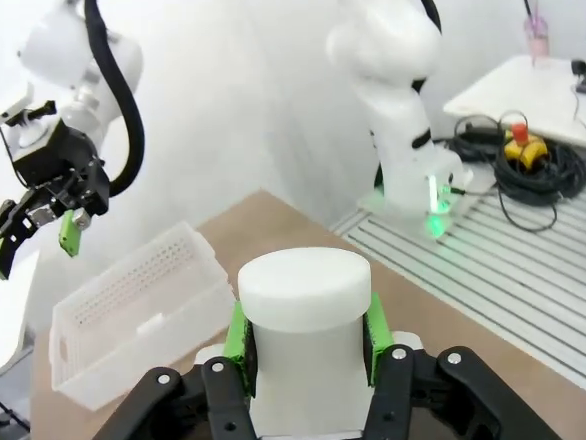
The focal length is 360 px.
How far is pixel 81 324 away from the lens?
0.53 m

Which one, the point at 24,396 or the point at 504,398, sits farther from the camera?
the point at 24,396

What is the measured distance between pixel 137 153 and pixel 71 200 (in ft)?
0.33

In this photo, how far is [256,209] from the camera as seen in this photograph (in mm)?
684

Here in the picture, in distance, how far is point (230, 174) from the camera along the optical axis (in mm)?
1446

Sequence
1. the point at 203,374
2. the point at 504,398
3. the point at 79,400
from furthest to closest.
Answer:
the point at 79,400 → the point at 203,374 → the point at 504,398

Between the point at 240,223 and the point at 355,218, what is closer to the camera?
the point at 240,223

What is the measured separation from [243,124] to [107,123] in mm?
1038

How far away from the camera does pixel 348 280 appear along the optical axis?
11.8 cm

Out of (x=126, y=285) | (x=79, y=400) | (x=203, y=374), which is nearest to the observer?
(x=203, y=374)

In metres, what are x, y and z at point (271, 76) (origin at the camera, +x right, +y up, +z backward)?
(-0.088, 0.591, -1.416)

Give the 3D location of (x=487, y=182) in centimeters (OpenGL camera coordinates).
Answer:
(43.5, 8.3, -73.0)

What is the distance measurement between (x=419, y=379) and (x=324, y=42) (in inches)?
62.22

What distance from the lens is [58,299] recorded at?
1.14 meters

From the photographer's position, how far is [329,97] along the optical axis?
1559 mm

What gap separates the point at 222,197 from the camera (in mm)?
1451

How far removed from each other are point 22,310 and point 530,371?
1004 mm

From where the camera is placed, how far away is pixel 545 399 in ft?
0.78

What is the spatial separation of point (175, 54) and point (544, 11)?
265.4cm

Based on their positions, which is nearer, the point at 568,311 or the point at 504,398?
the point at 504,398

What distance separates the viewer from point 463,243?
618 millimetres

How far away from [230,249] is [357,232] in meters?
0.28

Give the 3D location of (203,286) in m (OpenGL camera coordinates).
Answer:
(-0.139, -0.103, -0.546)
